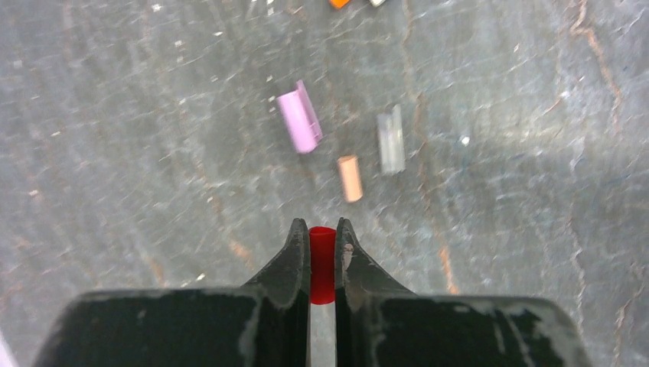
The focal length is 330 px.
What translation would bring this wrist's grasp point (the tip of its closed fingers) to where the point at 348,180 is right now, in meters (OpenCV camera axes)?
(0.015, -0.022, 0.081)

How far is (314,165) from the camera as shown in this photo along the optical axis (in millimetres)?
241

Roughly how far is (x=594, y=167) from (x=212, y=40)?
0.847 feet

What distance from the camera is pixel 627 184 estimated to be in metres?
0.198

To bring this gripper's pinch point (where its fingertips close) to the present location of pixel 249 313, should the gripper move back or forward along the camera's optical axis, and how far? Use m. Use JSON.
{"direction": "back", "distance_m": 0.116}

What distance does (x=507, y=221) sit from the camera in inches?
8.78

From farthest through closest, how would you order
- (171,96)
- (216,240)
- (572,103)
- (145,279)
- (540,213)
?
(145,279) → (216,240) → (171,96) → (540,213) → (572,103)

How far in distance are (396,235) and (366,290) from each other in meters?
0.177

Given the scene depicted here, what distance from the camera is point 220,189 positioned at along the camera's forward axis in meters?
0.268

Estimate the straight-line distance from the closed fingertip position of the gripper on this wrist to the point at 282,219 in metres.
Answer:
0.121

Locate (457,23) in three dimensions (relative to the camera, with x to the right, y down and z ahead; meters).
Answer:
(0.073, -0.093, 0.189)

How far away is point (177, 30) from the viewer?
228 millimetres

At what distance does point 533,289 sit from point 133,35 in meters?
0.343

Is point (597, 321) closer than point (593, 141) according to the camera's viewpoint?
No

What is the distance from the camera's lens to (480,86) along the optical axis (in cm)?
19.8

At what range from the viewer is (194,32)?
22.6cm

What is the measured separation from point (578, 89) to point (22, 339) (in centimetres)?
63.8

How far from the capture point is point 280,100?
20.8 cm

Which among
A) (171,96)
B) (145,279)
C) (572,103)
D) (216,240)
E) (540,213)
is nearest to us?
(572,103)

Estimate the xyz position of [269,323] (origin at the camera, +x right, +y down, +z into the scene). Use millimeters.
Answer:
(-7, 16, 37)

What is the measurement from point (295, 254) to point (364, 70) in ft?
0.483

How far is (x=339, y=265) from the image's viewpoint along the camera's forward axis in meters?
0.092

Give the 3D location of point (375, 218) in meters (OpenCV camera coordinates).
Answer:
(0.034, 0.025, 0.245)

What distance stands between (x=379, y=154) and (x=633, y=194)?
0.509ft

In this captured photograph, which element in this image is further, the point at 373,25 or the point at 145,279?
the point at 145,279

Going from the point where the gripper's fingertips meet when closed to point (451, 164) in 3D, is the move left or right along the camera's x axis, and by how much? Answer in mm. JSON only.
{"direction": "right", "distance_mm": 82}

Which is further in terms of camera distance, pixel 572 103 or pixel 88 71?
pixel 88 71
